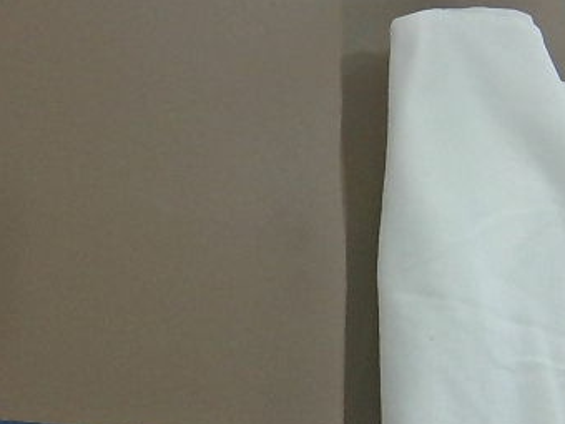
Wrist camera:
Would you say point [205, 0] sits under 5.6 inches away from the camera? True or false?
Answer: false
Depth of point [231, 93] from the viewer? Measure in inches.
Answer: about 13 inches
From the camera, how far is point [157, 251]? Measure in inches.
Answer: about 11 inches
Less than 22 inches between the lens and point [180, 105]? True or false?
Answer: true
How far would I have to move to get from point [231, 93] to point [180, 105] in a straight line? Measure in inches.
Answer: about 1 inch
